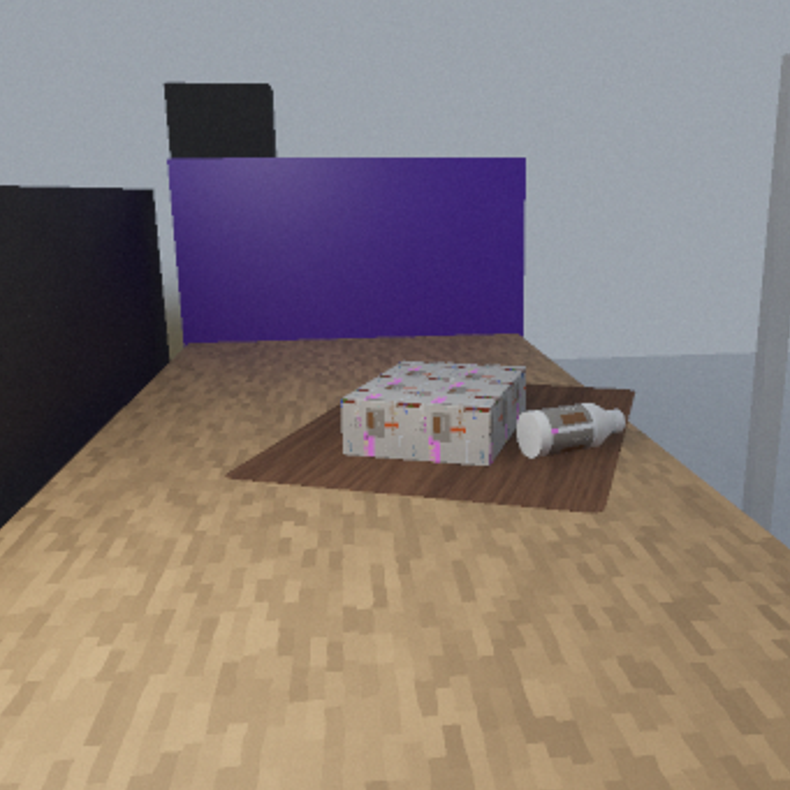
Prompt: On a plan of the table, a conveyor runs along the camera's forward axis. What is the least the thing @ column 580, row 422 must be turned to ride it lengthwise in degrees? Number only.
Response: 67

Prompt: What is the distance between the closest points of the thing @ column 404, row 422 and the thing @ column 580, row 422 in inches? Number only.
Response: 0.8

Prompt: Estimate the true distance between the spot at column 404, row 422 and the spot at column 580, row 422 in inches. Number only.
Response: 8.4

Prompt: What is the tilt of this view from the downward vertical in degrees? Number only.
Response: 76

